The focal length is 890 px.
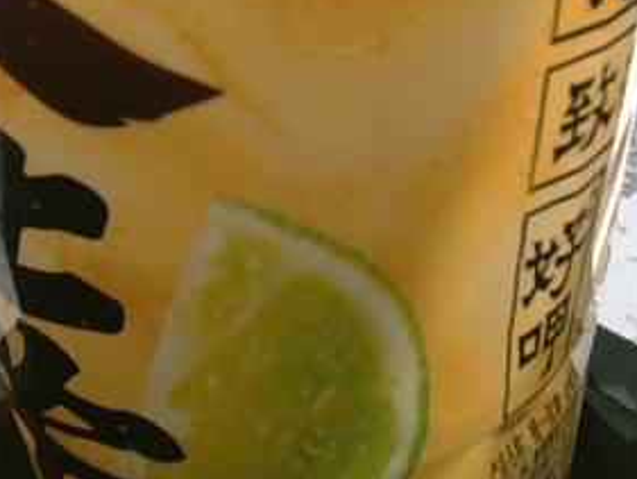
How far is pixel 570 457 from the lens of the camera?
0.093 meters

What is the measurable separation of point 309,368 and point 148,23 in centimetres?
2.9

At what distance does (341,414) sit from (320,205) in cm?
1.9

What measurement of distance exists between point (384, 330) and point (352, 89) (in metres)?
0.020

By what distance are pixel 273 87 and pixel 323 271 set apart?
0.015 meters

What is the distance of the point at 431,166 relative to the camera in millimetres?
60

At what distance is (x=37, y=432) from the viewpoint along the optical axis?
82 millimetres

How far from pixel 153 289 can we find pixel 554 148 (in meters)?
0.031

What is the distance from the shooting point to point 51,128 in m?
0.059

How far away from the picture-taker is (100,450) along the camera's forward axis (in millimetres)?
78

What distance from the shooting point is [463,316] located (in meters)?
0.069

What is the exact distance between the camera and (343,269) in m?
0.063

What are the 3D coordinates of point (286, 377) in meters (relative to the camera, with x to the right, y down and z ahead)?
(-0.002, 0.010, 0.069)

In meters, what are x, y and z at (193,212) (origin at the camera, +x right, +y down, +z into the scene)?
(-0.009, -0.002, 0.061)

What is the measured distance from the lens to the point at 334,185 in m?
0.059

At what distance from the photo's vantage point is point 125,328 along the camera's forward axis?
68mm

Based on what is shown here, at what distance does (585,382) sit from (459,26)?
50 mm

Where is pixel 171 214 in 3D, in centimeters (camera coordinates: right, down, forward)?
(-1.0, -0.2, 6.1)
